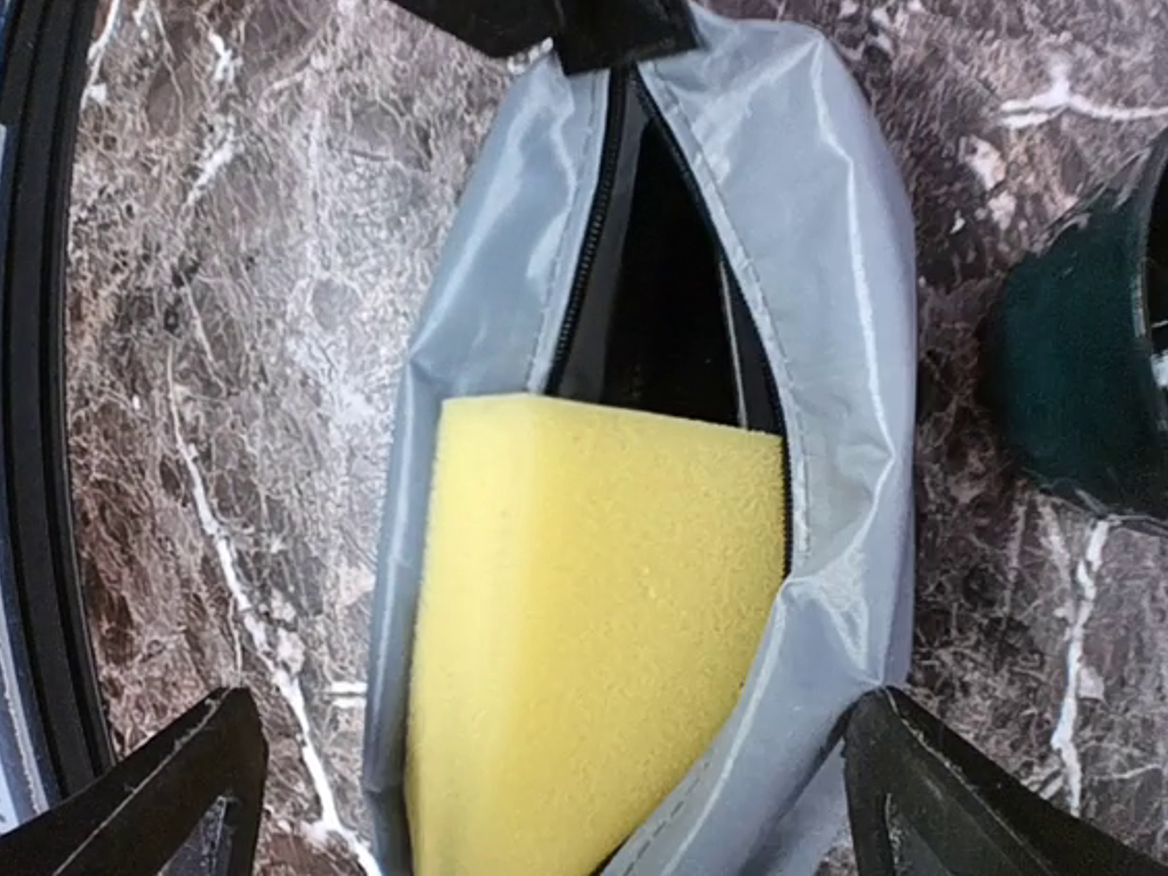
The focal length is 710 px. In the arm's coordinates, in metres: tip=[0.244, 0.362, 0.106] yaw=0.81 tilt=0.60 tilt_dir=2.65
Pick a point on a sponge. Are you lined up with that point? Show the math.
Sponge: at (605, 549)
Going straight down, the gripper lands at: (554, 740)
Gap right in the image ~ 0.008 m
Gap up in the image ~ 0.028 m
Image right, in the arm's axes = (cos(yaw), sin(yaw)) = (cos(0.81), sin(0.81)) = (0.689, 0.724)
Image up, in the arm's axes = (-sin(yaw), cos(yaw)) = (-0.724, 0.689)
Move = gap right * image right + gap up * image up = 0.008 * (0.689, 0.724) + 0.028 * (-0.724, 0.689) = (-0.015, 0.025) m
Target = tip + move = (0.244, 0.362) + (-0.015, 0.025) = (0.229, 0.387) m
Distance to move = sqrt((-0.015)**2 + 0.025**2) = 0.029 m
Lined up (within 0.02 m)? 0.029 >= 0.02, so no
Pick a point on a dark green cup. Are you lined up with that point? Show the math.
Dark green cup: at (1106, 384)
Going straight down, the gripper lands at: (554, 740)
Gap right in the image ~ 0.098 m
Gap up in the image ~ 0.051 m
Image right, in the arm's axes = (cos(yaw), sin(yaw)) = (cos(0.81), sin(0.81)) = (0.689, 0.724)
Image up, in the arm's axes = (-sin(yaw), cos(yaw)) = (-0.724, 0.689)
Move = gap right * image right + gap up * image up = 0.098 * (0.689, 0.724) + 0.051 * (-0.724, 0.689) = (0.031, 0.106) m
Target = tip + move = (0.244, 0.362) + (0.031, 0.106) = (0.275, 0.468) m
Distance to move = sqrt(0.031**2 + 0.106**2) = 0.110 m
Lined up (within 0.02 m)? 0.110 >= 0.02, so no
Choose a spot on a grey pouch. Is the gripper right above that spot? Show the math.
Grey pouch: at (680, 243)
Going straight down, the gripper lands at: (554, 740)
Gap right in the image ~ 0.020 m
Gap up in the image ~ 0.075 m
Image right, in the arm's axes = (cos(yaw), sin(yaw)) = (cos(0.81), sin(0.81)) = (0.689, 0.724)
Image up, in the arm's axes = (-sin(yaw), cos(yaw)) = (-0.724, 0.689)
Move = gap right * image right + gap up * image up = 0.020 * (0.689, 0.724) + 0.075 * (-0.724, 0.689) = (-0.041, 0.066) m
Target = tip + move = (0.244, 0.362) + (-0.041, 0.066) = (0.203, 0.428) m
Distance to move = sqrt((-0.041)**2 + 0.066**2) = 0.078 m
Lined up (within 0.02 m)? 0.078 >= 0.02, so no
